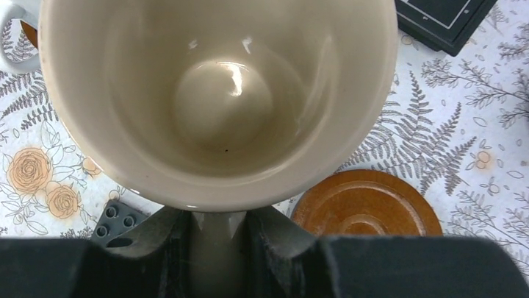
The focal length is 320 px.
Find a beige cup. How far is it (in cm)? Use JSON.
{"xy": [218, 64], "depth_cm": 14.4}
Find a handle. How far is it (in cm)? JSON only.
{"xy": [4, 12], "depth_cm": 19.3}
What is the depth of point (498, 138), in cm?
23.7
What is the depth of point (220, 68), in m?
0.145
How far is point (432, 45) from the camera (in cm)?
23.8
